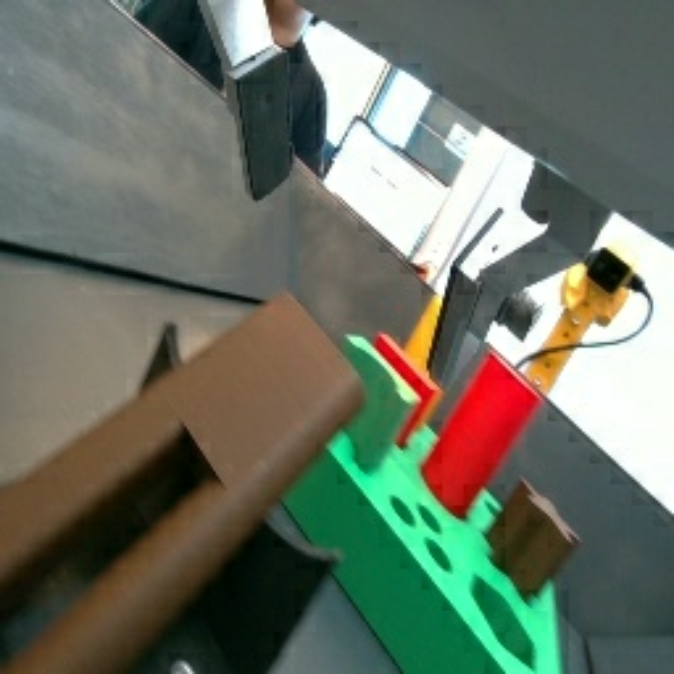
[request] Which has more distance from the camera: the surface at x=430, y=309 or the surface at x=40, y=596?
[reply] the surface at x=430, y=309
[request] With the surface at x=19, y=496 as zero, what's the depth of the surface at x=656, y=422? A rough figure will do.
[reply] 25 inches
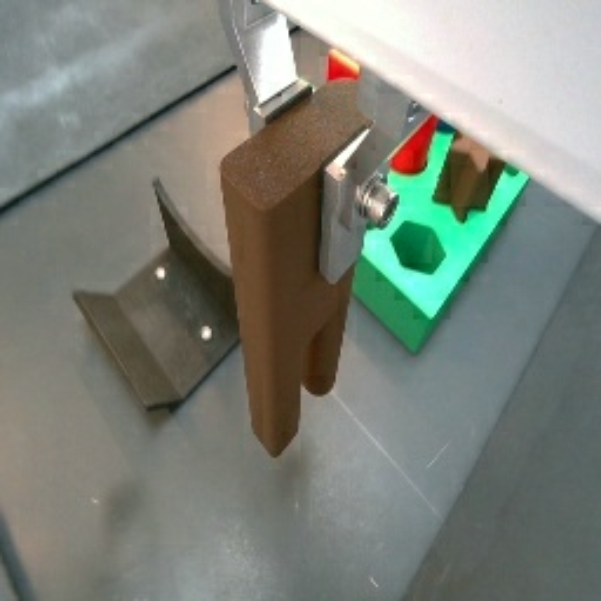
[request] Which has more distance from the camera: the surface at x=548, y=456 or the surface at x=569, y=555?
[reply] the surface at x=548, y=456
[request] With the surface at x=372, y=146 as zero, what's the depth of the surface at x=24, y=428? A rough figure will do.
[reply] 8 inches
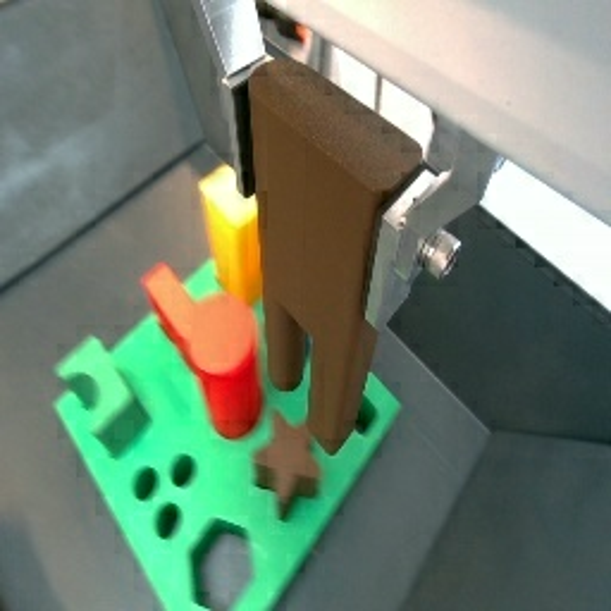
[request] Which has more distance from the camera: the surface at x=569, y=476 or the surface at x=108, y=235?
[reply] the surface at x=108, y=235
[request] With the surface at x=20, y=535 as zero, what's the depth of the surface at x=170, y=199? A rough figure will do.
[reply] 7 inches
